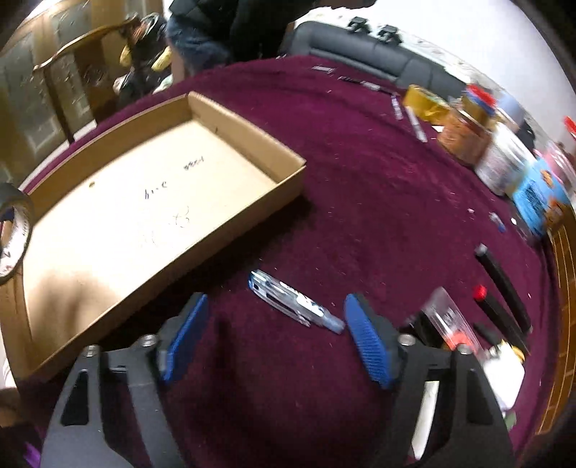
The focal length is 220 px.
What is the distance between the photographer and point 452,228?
0.590 ft

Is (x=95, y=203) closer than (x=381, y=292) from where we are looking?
No

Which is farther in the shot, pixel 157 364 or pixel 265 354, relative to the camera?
pixel 265 354

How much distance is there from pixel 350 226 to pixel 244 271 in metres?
0.090

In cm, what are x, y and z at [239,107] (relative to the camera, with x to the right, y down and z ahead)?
(-5.1, -17.7, 26.7)

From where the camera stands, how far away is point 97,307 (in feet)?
0.388

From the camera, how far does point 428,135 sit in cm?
27.9

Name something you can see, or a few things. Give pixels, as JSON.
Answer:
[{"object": "clear blue pen", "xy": [293, 302]}]

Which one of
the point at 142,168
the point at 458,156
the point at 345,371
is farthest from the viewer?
the point at 458,156

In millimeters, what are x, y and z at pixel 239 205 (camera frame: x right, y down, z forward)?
(-29, -24, 173)

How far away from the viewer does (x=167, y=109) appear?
0.222m

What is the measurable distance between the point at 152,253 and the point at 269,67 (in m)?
0.450

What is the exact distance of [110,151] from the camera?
0.199 m

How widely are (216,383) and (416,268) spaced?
0.557 feet

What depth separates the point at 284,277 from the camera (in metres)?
0.147

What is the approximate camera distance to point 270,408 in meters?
0.101

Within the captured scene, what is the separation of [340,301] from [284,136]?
0.599ft

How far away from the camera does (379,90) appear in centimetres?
36.9
